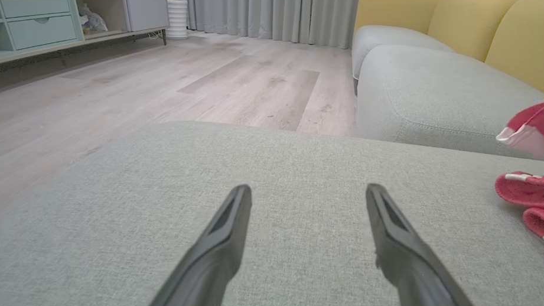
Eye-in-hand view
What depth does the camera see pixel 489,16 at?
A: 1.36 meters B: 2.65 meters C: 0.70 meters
A
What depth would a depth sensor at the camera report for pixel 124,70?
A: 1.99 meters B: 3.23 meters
A
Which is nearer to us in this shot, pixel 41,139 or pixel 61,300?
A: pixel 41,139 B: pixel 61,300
B
